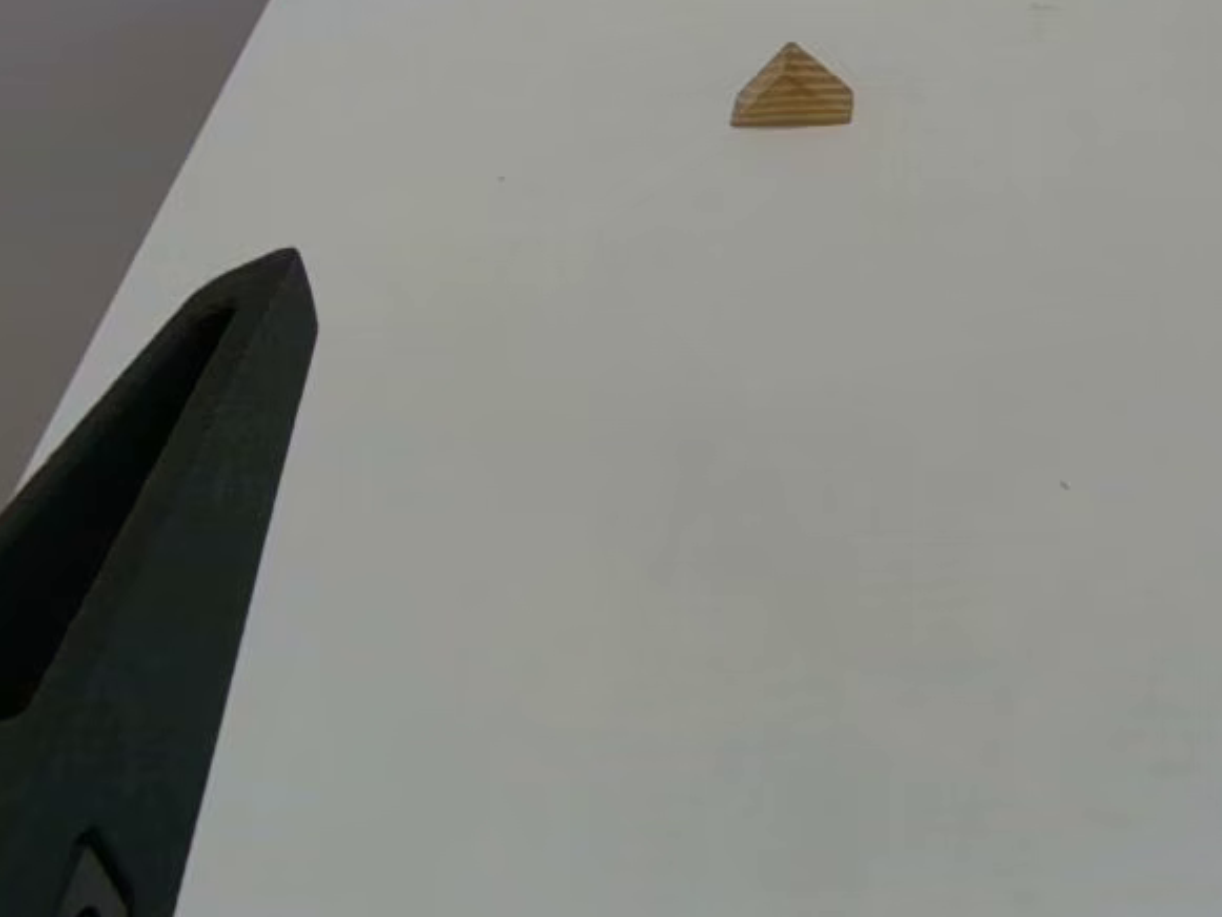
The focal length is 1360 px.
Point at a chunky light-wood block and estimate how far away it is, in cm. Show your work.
Position in the image: (793, 99)
Opposite edges: (744, 86), (845, 83)
Span in the image = sqrt((845 - 744)^2 + (86 - 83)^2) = 101 px
Physical span ≈ 4.0 cm
Distance = focal length * physical span / span in the image = 1360 * 4.0 / 101 = 53.9 cm
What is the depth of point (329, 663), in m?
0.36
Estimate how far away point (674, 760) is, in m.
0.33
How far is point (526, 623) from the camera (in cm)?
36.9
